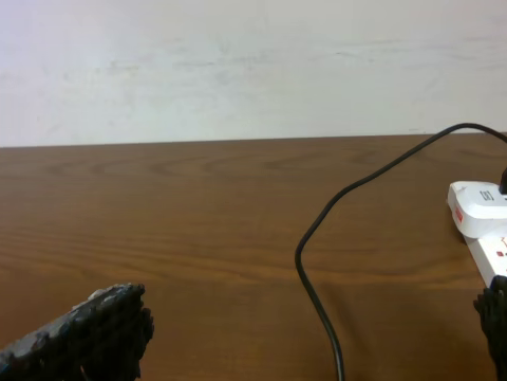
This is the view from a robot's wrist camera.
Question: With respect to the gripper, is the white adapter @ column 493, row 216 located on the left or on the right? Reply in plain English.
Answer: Right!

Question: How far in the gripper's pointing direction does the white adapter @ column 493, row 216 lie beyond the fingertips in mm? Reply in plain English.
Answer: 197 millimetres from the fingertips.

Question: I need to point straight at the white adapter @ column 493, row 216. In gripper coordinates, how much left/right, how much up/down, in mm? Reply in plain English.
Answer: Move the gripper 169 millimetres to the right and 78 millimetres down.

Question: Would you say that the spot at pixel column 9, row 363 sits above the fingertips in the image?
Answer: No.

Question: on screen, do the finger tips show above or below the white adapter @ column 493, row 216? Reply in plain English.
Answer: The finger tips appear below the white adapter @ column 493, row 216 in the picture.

